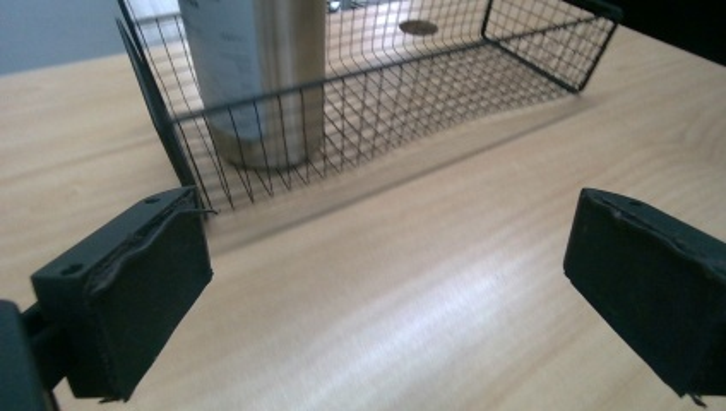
quick check: pixel (12, 268) or pixel (305, 355) closer to cam?
Pixel (305, 355).

Next: pixel (553, 302) or pixel (194, 372), which is closer to the camera?
Pixel (194, 372).

0.6 m — is pixel (346, 199) closer than that to the camera? Yes or no?
Yes.

How far into the scene is pixel (685, 185), counting from the camera?
About 0.293 m.

Find the distance between pixel (283, 113) and the camera.
About 0.248 m.

How far from pixel (685, 185) is pixel (553, 302)?
About 0.175 m.

Determine the distance from pixel (305, 355) to pixel (283, 113).
About 0.152 m.

